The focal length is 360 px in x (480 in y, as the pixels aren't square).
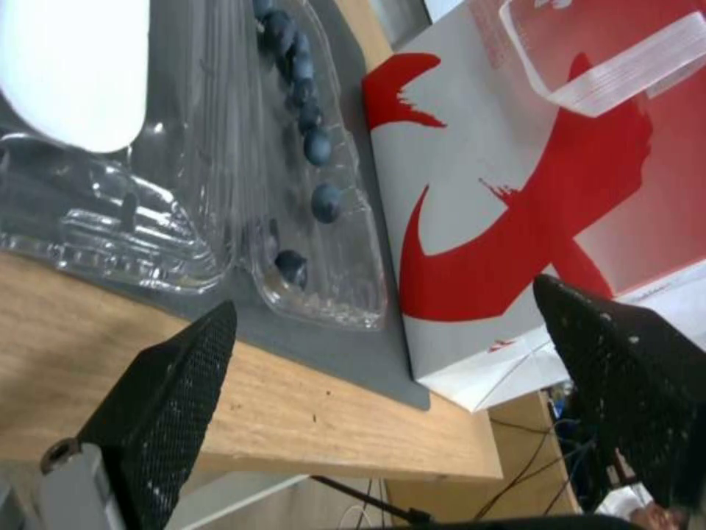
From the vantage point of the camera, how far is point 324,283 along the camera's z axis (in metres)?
0.209

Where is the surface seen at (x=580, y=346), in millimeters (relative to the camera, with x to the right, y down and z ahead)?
(63, 16, 95)

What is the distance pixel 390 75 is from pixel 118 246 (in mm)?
371

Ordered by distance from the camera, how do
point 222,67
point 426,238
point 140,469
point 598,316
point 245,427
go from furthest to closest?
point 426,238 > point 222,67 > point 245,427 > point 598,316 > point 140,469

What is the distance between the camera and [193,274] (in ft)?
0.429

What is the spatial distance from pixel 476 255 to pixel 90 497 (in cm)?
28.8

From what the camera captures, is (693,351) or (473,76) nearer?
(693,351)

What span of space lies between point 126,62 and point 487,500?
170.5 cm

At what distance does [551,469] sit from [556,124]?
1.460 metres

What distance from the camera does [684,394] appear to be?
0.214ft

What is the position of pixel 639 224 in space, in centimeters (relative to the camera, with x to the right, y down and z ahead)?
(20.0, -2.2, 24.0)

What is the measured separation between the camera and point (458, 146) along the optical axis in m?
0.330

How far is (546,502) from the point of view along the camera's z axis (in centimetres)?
137.4

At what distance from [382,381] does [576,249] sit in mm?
160

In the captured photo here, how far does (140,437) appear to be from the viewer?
6.6 centimetres

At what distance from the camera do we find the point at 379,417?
0.225 metres

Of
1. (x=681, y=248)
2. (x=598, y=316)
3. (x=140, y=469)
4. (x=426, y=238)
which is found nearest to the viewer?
(x=140, y=469)

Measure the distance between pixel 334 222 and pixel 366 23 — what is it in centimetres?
43.0

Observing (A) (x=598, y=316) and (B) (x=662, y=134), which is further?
(B) (x=662, y=134)

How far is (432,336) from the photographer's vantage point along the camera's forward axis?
304 millimetres

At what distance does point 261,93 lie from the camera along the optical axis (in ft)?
0.709

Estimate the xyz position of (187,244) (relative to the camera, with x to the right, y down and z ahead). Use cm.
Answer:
(-6.0, -0.7, 13.4)

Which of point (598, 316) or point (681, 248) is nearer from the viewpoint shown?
point (598, 316)
